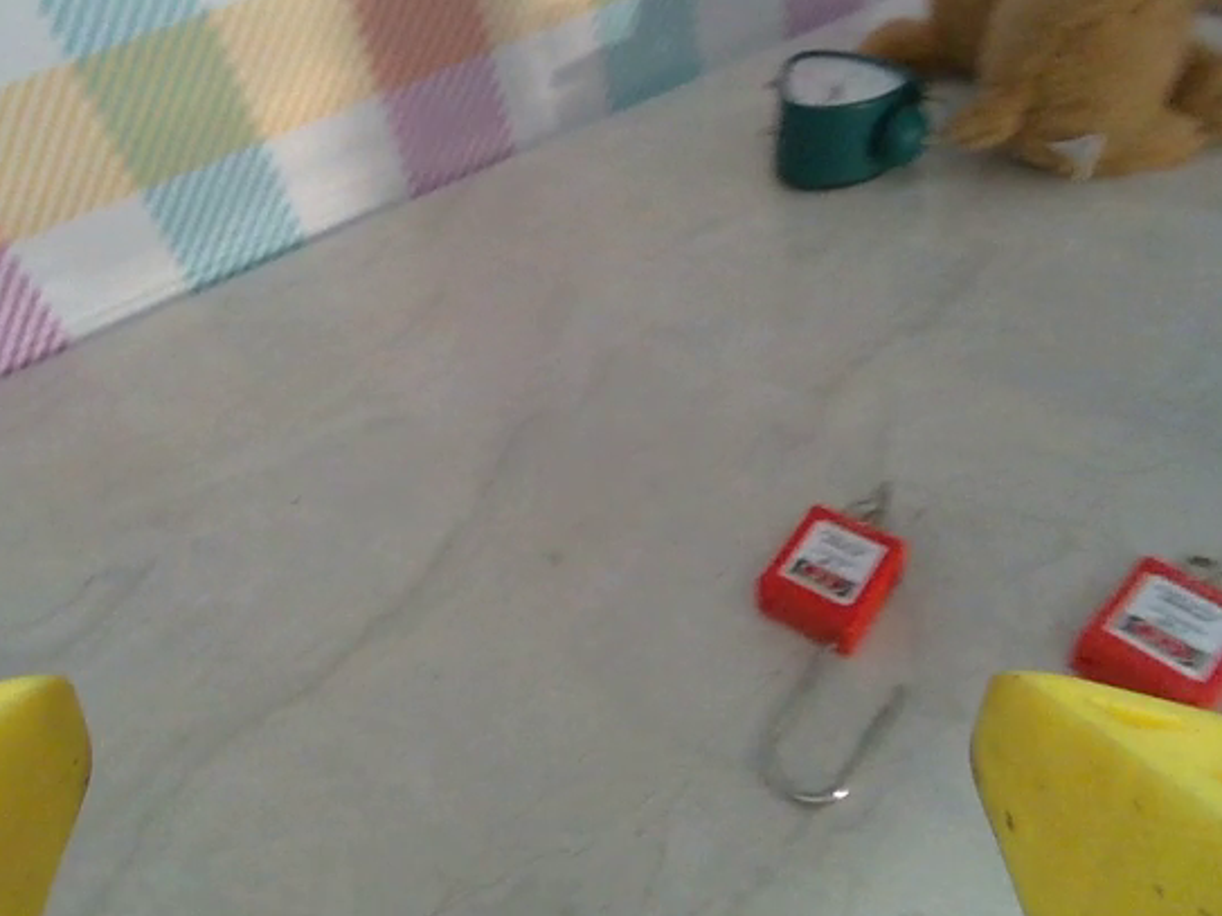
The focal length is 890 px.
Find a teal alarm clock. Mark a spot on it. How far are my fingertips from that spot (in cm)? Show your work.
Where the fingertips would meet: at (528, 724), depth ~ 9.3 cm
Teal alarm clock: at (851, 106), depth ~ 51.5 cm
Ahead = object depth - fingertip depth = 51.5 - 9.3 = 42.2 cm
Right of the fingertips ~ 19.3 cm
Down from the fingertips ~ -20.1 cm
Straight-line distance = sqrt(ahead**2 + right**2 + down**2) = sqrt(42.2**2 + 19.3**2 + (-20.1)**2) = 50.6 cm
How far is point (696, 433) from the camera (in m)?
0.42
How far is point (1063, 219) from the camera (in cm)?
48.5
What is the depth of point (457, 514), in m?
0.41
